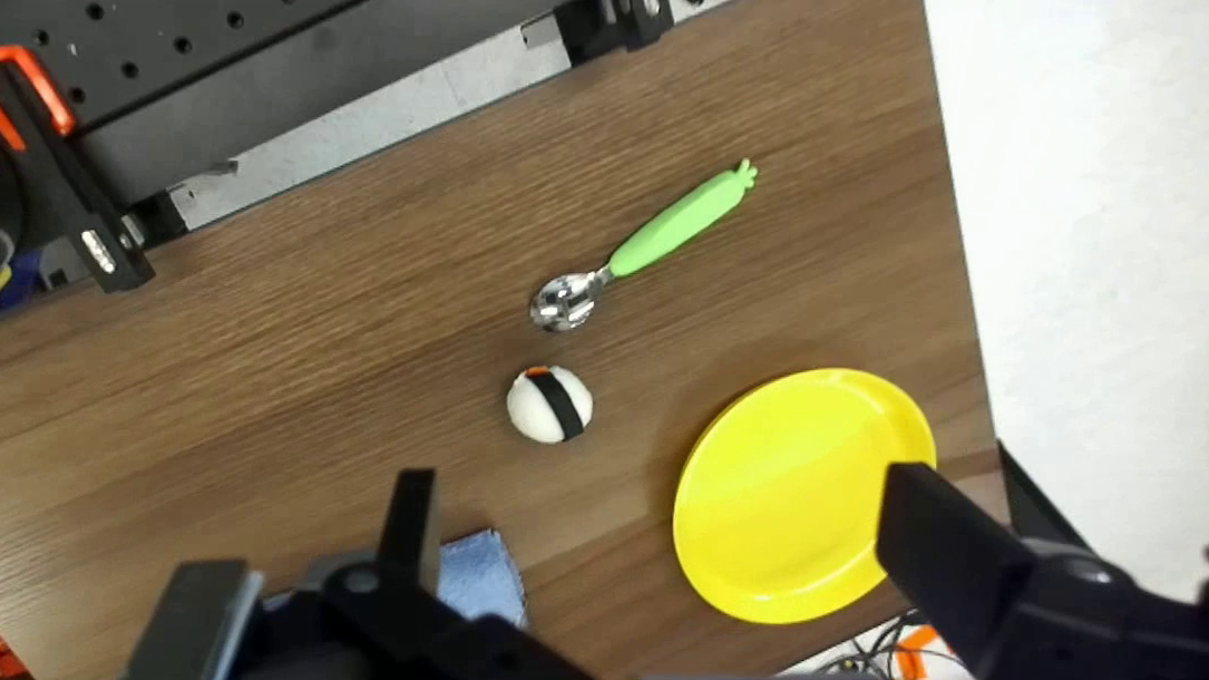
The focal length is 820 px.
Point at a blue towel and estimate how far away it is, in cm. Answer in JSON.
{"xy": [483, 581], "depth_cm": 49.0}
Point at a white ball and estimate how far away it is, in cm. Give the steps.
Pixel: (552, 404)
Edge pixels: (506, 405), (593, 405)
Apparent size = 593 − 506 = 87 px
Real size ≈ 4.9 cm
Distance from the camera = focal length × real size / apparent size = 820 × 4.9 / 87 = 46.2 cm
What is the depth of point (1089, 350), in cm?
139.7
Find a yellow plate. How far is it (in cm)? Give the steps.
Pixel: (795, 492)
Edge pixels: (737, 619), (856, 370)
Apparent size = √((856 − 737)² + (619 − 370)²) = 276 px
Real size ≈ 18.3 cm
Distance from the camera = focal length × real size / apparent size = 820 × 18.3 / 276 = 54.4 cm
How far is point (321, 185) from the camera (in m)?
0.42
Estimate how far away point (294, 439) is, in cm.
46.7
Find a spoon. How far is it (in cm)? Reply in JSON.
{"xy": [645, 245], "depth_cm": 45.3}
